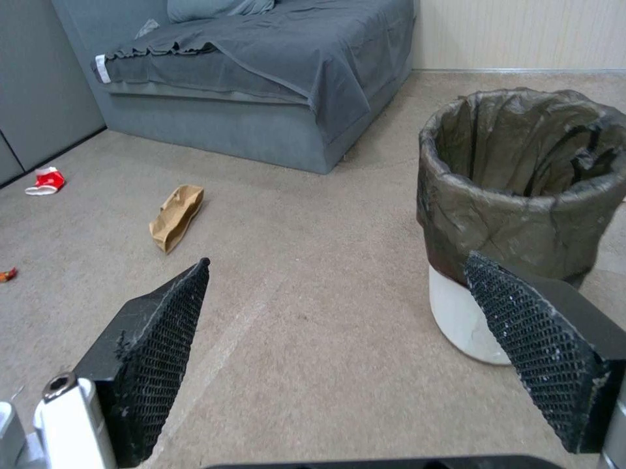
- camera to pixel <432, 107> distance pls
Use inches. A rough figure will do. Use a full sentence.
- From the viewpoint of this photo, pixel <432, 107> is 48 in away.
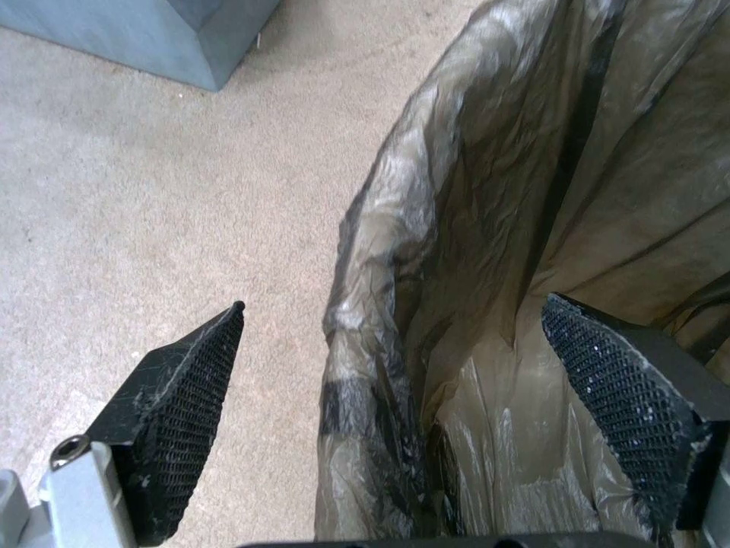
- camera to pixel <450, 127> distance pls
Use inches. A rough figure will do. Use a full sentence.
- From the viewpoint of this photo, pixel <450, 127> is 5 in away.
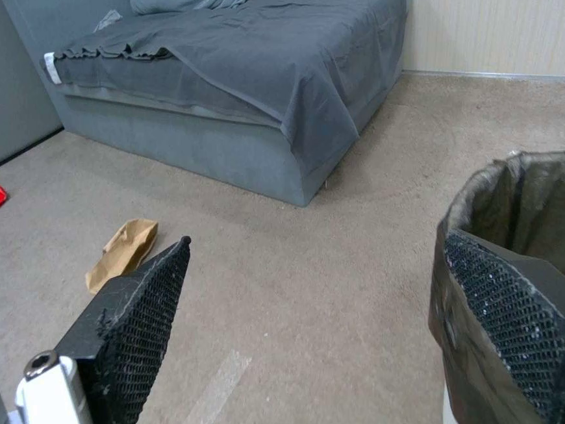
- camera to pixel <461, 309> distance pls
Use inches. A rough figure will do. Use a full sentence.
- From the viewpoint of this photo, pixel <461, 309> is 11 in away.
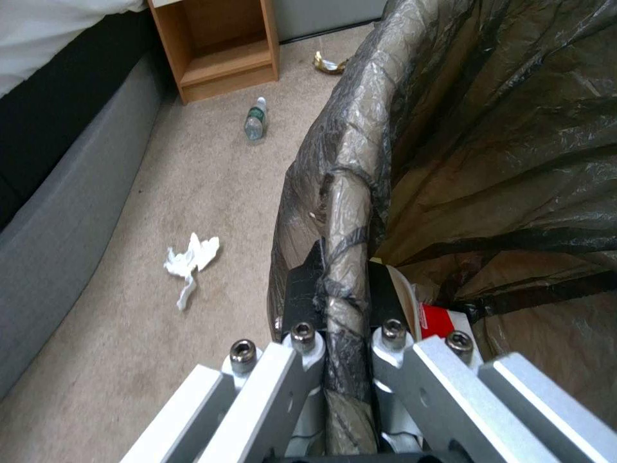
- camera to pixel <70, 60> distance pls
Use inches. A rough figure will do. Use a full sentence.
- From the viewpoint of this photo, pixel <70, 60> is 28 in away.
